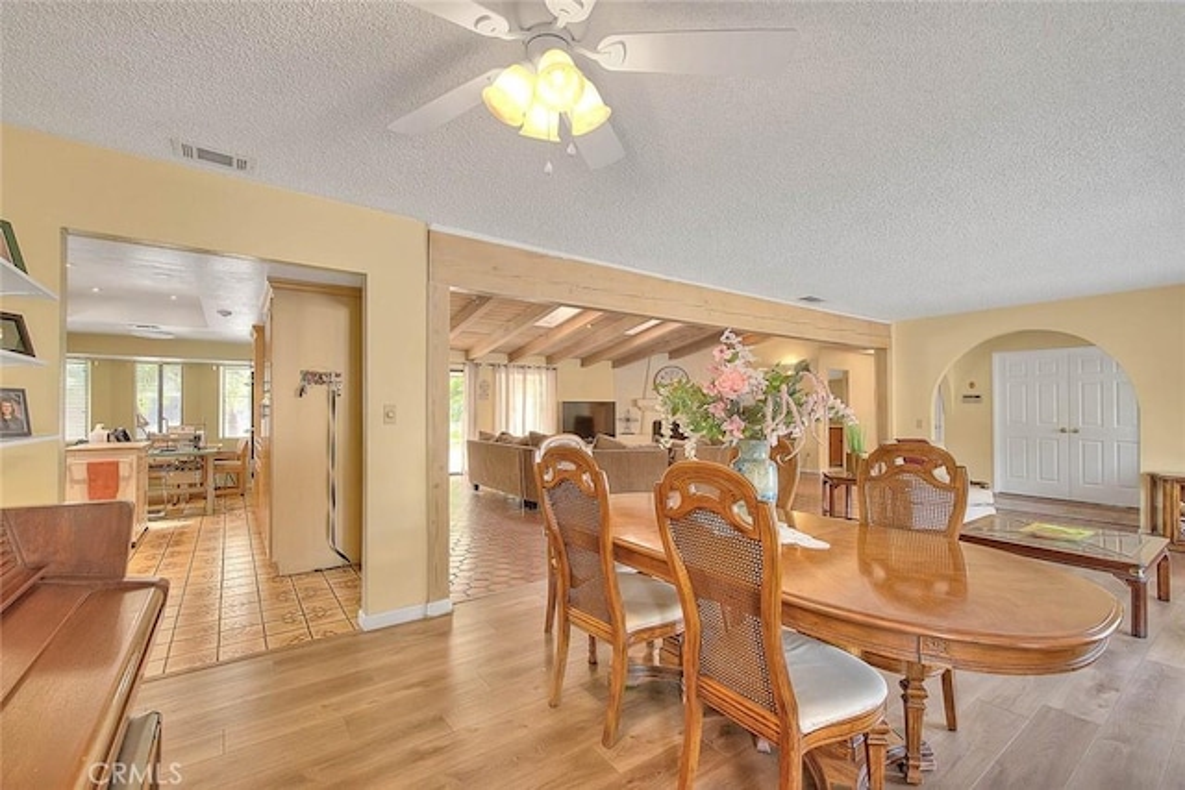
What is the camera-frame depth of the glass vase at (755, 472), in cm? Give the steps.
Edge pixels: (761, 439), (761, 500)
Physical span across the line of sight ≈ 23.1 cm
Span in the image = 500 − 439 = 61 px
Focal length ≈ 510 px
Depth = focal length × physical span / span in the image = 510 × 23.1 / 61 = 193.1 cm
